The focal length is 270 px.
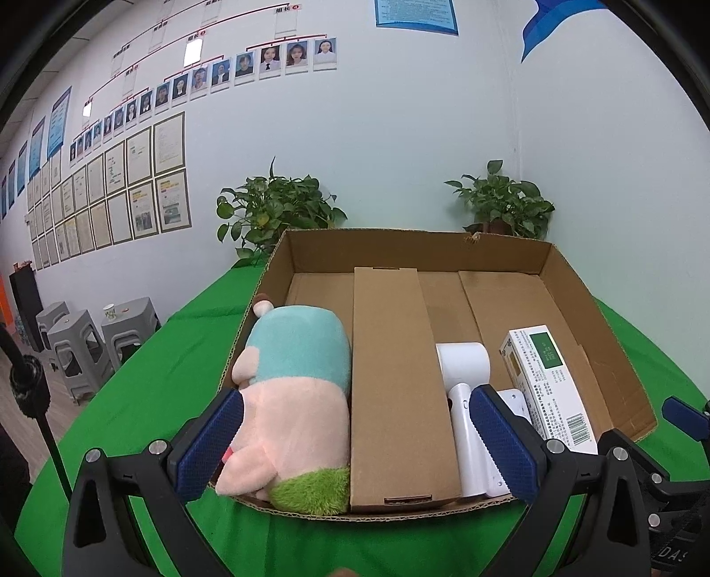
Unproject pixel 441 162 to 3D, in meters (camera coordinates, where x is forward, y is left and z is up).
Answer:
(1.031, -0.377, 0.628)

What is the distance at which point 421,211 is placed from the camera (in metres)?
1.15

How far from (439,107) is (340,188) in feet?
1.93

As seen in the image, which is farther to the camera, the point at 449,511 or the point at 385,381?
the point at 385,381

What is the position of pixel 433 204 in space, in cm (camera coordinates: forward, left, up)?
(112.7, -34.9, 45.5)

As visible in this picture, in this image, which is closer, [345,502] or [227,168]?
[345,502]

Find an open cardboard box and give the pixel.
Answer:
[590,320]

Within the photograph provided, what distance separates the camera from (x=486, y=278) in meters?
0.41

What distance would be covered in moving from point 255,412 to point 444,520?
0.19 m

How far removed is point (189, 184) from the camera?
1.11 metres

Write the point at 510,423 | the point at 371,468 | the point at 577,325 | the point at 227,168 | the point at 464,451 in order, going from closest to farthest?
the point at 510,423, the point at 371,468, the point at 464,451, the point at 577,325, the point at 227,168

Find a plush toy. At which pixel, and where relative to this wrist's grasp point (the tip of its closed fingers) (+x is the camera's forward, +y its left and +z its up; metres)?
(293, 391), offset (0.056, 0.044, -0.026)

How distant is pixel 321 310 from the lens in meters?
0.26

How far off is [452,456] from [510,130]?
1341mm

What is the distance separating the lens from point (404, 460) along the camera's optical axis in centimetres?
17.2

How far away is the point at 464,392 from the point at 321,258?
11.53 inches

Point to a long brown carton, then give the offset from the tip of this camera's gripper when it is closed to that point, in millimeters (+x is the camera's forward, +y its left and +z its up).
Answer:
[395, 382], offset (92, -34, -29)

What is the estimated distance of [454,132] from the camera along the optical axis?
95.9 cm

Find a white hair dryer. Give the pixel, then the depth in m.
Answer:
(464, 382), 0.241 m

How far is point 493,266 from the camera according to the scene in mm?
416

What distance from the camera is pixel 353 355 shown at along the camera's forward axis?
244 mm
